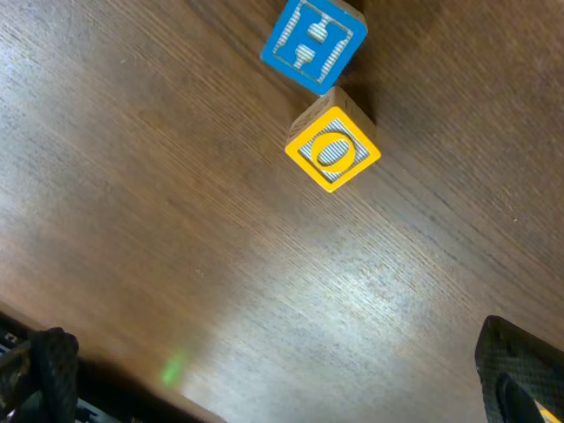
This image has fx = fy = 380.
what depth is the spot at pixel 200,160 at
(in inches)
8.3 in.
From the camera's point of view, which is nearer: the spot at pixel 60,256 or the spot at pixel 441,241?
The spot at pixel 441,241.
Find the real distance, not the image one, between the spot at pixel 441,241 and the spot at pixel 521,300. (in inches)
2.7 in.
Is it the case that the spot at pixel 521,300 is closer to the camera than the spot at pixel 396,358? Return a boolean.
True
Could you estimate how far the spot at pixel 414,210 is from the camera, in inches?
8.2 in.
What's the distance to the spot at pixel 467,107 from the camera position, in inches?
6.9 in.
